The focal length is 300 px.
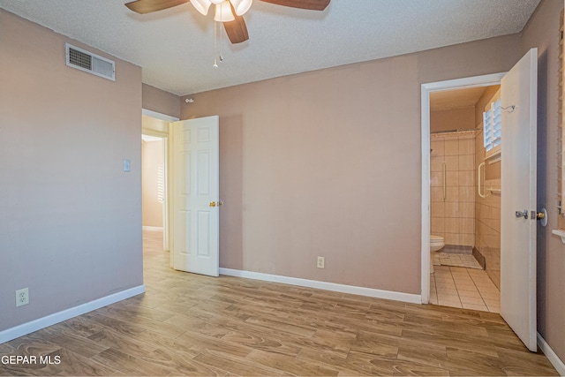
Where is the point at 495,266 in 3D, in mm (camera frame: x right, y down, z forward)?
(2433, 887, 3381)

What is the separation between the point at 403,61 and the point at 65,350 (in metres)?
3.72

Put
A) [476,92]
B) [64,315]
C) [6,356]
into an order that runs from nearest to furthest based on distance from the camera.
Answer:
[6,356] → [64,315] → [476,92]

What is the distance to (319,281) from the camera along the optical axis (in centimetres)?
334

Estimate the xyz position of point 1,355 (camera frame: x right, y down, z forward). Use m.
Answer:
(-1.91, 1.14, 2.02)

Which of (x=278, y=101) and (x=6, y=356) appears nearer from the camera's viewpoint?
(x=6, y=356)

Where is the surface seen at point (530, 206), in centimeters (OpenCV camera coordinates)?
(168, 12, 201)

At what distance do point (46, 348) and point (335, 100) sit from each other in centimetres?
329

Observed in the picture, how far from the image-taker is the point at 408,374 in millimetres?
1793

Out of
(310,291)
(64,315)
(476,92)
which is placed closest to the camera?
(64,315)

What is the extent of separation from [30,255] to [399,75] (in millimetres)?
3628

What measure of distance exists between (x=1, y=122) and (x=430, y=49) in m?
3.65

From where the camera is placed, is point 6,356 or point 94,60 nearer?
point 6,356

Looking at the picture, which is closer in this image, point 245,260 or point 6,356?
point 6,356

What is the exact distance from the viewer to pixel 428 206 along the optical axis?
2865mm

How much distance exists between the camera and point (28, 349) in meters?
2.10

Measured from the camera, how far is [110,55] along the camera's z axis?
2955 mm

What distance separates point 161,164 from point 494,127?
7018mm

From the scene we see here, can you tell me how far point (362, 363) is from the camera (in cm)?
191

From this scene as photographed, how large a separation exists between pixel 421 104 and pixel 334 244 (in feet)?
5.48

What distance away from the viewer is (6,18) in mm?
2227

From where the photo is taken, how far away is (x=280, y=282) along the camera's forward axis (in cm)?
355

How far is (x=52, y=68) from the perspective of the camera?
2.50m
